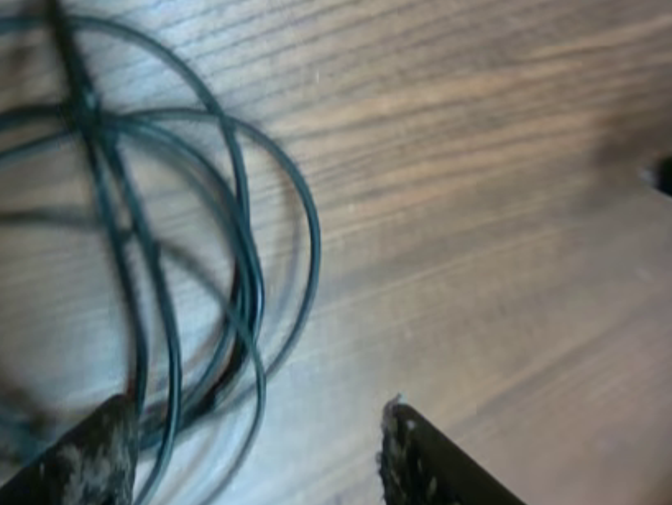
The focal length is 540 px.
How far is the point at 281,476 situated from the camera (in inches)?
10.46

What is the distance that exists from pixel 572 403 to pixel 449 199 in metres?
0.173

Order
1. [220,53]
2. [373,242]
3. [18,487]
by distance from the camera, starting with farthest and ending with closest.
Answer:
[373,242]
[220,53]
[18,487]

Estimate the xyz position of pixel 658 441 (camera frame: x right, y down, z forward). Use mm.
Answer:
(220, 130, 400)

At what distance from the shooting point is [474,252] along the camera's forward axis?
271 mm

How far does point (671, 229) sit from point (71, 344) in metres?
0.325

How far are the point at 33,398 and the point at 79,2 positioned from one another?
148 millimetres

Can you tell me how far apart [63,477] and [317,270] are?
176 millimetres

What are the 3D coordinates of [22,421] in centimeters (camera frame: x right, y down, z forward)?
(-12.4, 6.8, 19.9)

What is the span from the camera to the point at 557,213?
0.286m

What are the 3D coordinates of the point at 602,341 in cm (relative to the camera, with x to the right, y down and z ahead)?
(15.5, 5.2, 33.7)

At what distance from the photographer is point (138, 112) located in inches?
7.13

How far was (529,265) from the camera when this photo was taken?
290 mm

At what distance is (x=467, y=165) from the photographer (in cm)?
25.1

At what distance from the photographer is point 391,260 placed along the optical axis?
0.822 ft

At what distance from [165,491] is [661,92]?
312 millimetres

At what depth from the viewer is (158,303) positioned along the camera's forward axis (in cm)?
20.8

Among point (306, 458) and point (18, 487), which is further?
point (306, 458)

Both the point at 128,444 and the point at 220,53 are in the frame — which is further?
the point at 220,53

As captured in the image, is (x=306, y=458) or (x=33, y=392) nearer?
(x=33, y=392)

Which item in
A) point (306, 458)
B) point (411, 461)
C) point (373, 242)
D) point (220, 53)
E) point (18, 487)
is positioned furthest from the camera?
point (306, 458)

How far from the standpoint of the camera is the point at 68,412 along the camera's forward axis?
0.206 m
